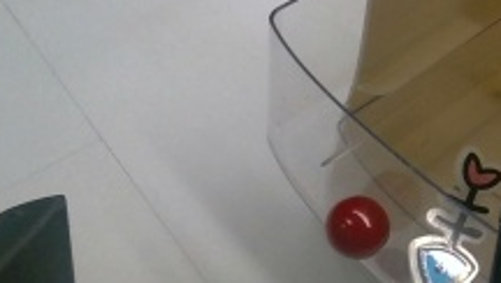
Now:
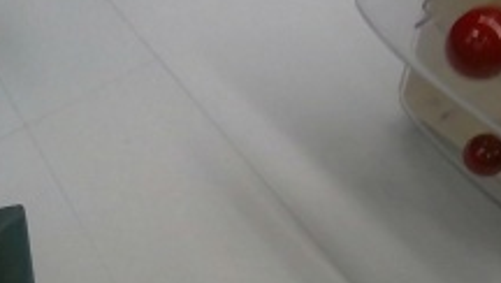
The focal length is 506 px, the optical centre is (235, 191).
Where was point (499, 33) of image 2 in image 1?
[368, 224]
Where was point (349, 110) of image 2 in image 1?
[281, 197]
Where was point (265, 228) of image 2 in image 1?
out of view
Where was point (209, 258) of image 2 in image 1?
out of view
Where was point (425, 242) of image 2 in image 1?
out of view
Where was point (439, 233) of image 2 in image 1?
out of view
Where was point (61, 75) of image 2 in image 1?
[6, 154]
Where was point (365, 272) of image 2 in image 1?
out of view
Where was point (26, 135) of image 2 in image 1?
out of view
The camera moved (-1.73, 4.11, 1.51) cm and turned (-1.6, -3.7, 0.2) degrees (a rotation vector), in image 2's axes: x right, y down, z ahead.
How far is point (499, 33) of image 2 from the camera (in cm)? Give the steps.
Match in image 1: (368, 224)
Lens distortion: small
With the camera's turn undone = (368, 224) rotated by (1.6, 3.7, -0.2) degrees = (403, 210)
Shift in y = 210 - 33 = 177 px
Pixels from centre = 210 - 191 = 19 px
Depth = (focal length × move down - pixels from centre × move ahead) / shift = (506 × 4.11 - 19 × 1.51) / 177 = (2079.66 - 28.69) / 177 = 2050.97 / 177 = 11.6 cm
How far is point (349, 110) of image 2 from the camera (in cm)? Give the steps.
Match in image 1: (281, 197)
Lens distortion: small
With the camera's turn undone = (281, 197) rotated by (1.6, 3.7, -0.2) degrees = (314, 183)
Shift in y = 183 - 110 = 73 px
Pixels from centre = 183 - 191 = -8 px
Depth = (focal length × move down - pixels from centre × move ahead) / shift = (506 × 4.11 - (-8) × 1.51) / 73 = (2079.66 - (-12.08)) / 73 = 2091.74 / 73 = 28.7 cm
